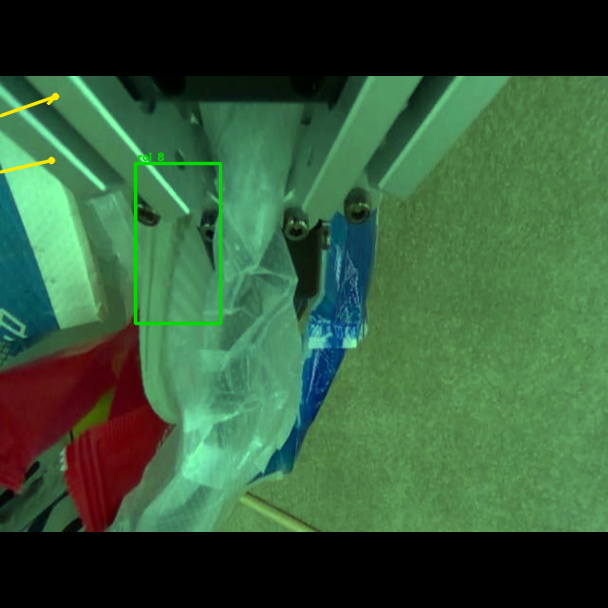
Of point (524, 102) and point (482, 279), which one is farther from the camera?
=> Point (482, 279).
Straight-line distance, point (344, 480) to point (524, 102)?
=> Around 40.3 centimeters.
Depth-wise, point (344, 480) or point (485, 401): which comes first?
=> Point (485, 401).
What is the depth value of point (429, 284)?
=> Around 35.4 centimeters.
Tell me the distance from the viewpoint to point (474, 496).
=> Around 43.2 centimeters.
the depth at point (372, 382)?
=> Around 40.0 centimeters.
